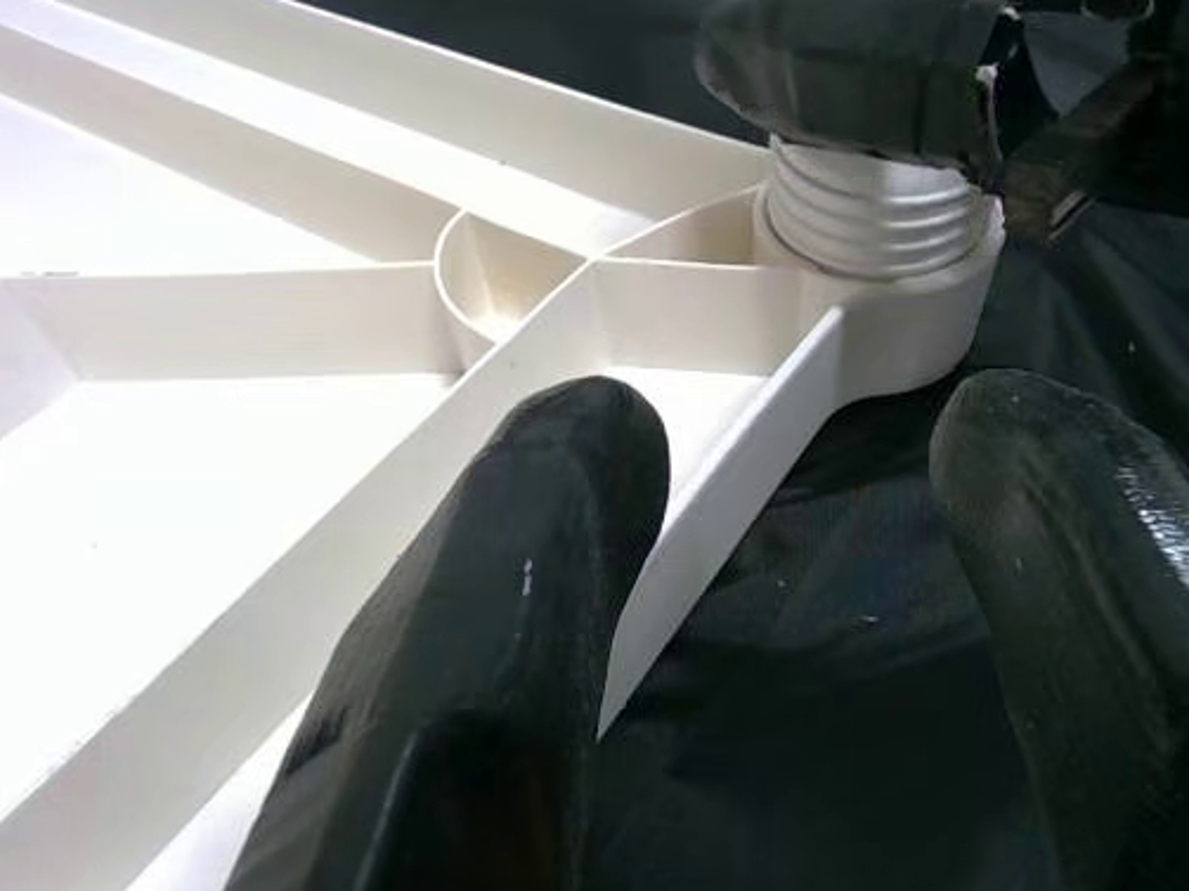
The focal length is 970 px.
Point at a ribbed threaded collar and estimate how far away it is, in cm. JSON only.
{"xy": [880, 220], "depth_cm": 18.8}
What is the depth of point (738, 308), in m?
0.207
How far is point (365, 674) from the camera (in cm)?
6.2
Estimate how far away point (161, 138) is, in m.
0.288
